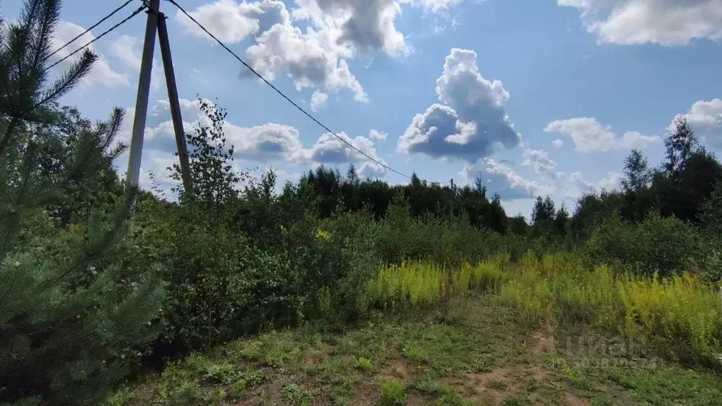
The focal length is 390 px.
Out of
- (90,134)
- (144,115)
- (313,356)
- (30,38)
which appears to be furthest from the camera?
(144,115)

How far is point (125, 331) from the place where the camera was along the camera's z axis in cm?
181

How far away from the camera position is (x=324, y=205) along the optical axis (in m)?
12.8

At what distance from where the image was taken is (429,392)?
332 centimetres

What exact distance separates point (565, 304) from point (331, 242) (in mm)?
3509

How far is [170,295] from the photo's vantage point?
409 centimetres

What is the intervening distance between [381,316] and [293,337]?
4.19 feet

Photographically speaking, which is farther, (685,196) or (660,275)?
(685,196)

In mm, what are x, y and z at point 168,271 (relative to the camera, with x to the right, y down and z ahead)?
(-2007, 708, 4094)

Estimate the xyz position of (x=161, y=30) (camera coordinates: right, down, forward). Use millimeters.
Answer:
(-2757, -2378, 5426)

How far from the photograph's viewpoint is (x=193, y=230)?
4652mm

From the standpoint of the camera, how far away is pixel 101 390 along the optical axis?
73.0 inches

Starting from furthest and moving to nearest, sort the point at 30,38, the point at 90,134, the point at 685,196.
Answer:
the point at 685,196 → the point at 90,134 → the point at 30,38

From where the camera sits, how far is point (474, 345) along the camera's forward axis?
14.5ft

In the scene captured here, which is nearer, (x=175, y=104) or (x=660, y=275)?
(x=175, y=104)

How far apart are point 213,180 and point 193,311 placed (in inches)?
69.0

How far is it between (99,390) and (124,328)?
335 millimetres

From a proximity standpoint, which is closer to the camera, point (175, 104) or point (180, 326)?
point (180, 326)

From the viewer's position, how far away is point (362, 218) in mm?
7898

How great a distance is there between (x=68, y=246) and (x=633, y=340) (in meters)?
5.49

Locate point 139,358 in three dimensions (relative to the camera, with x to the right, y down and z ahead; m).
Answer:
(-2.17, 1.52, 3.86)

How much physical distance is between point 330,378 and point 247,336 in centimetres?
146

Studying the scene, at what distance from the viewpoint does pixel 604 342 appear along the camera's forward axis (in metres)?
4.52
